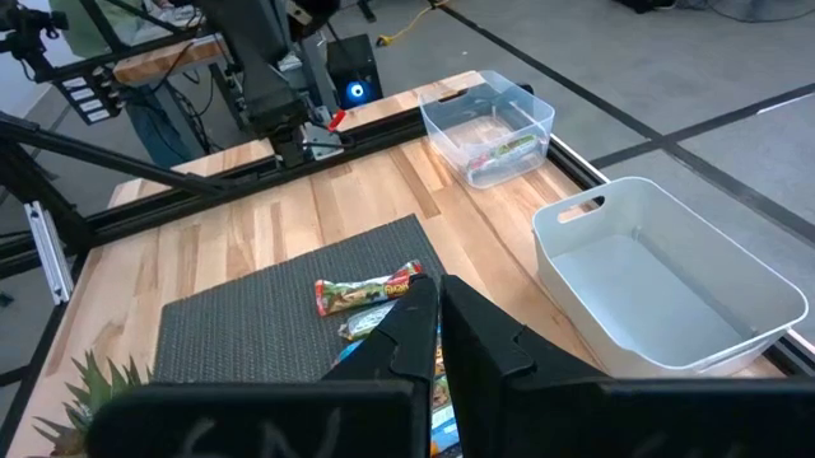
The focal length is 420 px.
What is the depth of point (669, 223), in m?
0.42
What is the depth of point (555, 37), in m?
2.99
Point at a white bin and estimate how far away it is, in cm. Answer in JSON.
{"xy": [662, 275], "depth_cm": 43.5}
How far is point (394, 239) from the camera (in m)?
0.56
